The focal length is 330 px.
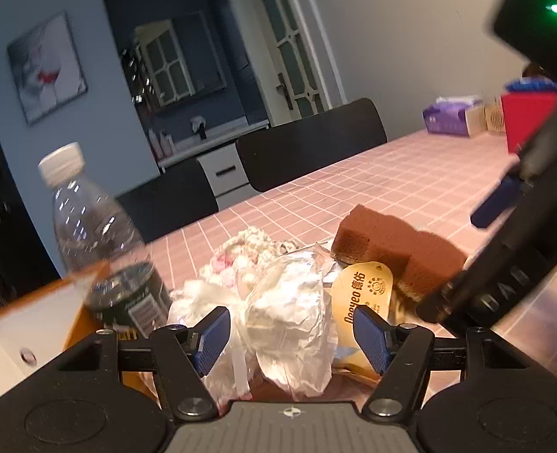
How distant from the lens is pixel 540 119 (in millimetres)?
418

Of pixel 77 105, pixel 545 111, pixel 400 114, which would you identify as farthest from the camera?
pixel 77 105

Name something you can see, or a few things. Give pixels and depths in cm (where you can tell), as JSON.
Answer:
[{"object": "purple tissue pack", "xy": [450, 117], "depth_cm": 68.6}, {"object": "yellow packet", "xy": [361, 292]}, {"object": "red box", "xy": [524, 119], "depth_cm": 44.9}, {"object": "cream knitted cloth", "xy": [246, 249]}, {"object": "crumpled clear plastic bag", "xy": [285, 327]}, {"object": "brown sponge", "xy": [394, 245]}]

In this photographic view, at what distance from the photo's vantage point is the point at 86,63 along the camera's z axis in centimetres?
142.8

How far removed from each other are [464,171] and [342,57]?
2.750 ft

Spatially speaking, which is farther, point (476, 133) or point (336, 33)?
point (336, 33)

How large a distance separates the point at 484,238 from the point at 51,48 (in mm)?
2093

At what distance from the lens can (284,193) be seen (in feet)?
2.26

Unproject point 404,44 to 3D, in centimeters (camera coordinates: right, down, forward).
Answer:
(37.3, -55.3, 81.9)

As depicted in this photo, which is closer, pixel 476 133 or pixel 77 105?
pixel 476 133

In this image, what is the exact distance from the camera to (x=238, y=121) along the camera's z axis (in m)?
2.37

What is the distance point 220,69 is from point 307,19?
1232 mm

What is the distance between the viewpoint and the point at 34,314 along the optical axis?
0.29 metres

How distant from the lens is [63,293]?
0.974ft

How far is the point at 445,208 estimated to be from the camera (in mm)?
413

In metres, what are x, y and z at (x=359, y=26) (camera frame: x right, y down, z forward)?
(0.272, -0.695, 0.948)

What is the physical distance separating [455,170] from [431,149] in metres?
0.16

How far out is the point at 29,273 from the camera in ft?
7.51
